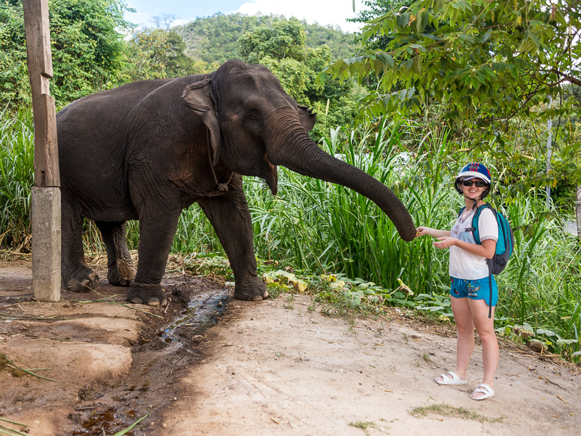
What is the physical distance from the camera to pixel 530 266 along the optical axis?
509 centimetres

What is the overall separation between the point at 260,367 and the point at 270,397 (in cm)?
43

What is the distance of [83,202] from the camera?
15.1 feet

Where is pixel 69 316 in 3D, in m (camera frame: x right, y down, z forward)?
(-1.47, 0.66, 3.56)

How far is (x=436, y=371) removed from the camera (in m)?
3.30

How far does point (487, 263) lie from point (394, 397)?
2.85 ft

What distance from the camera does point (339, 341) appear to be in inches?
144

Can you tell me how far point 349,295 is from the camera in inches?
182

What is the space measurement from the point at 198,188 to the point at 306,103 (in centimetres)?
2179

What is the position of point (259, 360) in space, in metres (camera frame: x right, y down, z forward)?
(-0.18, 0.83, 3.10)

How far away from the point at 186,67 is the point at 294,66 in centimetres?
1046

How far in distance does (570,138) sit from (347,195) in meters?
2.26

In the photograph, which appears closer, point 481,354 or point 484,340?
point 484,340

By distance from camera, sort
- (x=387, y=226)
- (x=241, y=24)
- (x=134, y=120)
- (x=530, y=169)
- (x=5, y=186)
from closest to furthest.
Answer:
(x=530, y=169), (x=134, y=120), (x=387, y=226), (x=5, y=186), (x=241, y=24)

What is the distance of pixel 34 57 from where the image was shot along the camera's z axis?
3.73 meters

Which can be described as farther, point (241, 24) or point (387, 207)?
point (241, 24)

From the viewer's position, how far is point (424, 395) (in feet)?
9.18

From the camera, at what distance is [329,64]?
2833 millimetres

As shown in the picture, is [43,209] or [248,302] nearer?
[43,209]

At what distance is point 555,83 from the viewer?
10.9ft

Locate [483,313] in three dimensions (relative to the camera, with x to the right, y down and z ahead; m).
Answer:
(1.03, 0.51, 2.86)

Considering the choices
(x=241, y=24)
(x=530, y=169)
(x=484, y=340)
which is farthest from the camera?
(x=241, y=24)

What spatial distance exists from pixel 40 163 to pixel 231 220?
5.08 feet
